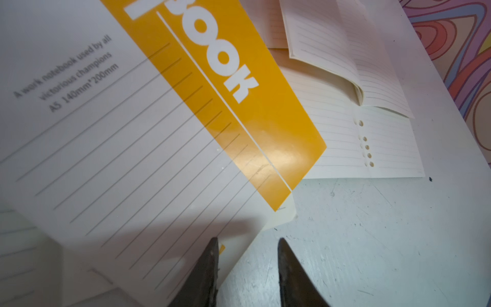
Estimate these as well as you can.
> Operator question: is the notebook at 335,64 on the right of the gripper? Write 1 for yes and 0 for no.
1
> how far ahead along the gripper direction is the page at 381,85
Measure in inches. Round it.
~9 inches.
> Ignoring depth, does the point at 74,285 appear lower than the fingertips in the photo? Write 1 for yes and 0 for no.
1.
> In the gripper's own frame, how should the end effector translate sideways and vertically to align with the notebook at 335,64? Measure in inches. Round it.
Right: 4 inches, then up: 3 inches.
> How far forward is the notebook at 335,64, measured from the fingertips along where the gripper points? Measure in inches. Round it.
~5 inches.
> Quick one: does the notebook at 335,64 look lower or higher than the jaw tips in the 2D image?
Higher.
